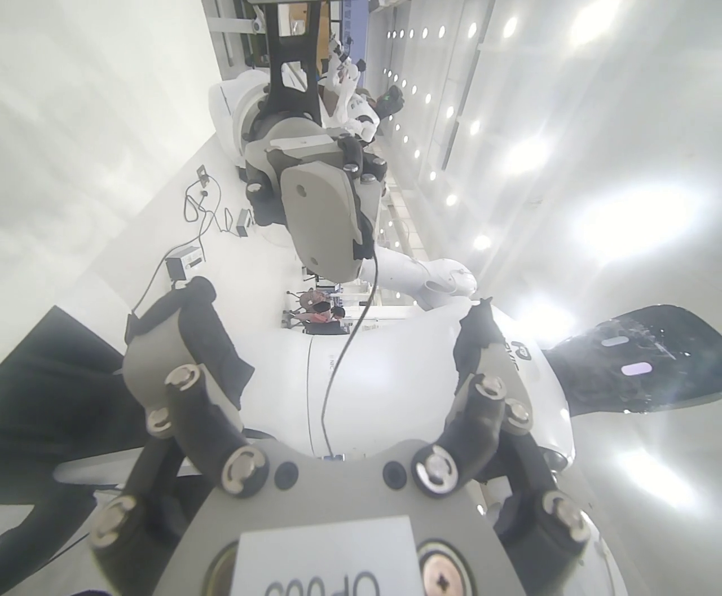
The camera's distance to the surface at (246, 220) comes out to 2.5m.
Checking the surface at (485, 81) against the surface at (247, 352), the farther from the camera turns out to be the surface at (485, 81).
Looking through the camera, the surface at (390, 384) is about 0.4m away.
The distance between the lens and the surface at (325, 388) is 0.4m.
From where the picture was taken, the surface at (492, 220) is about 4.5m away.
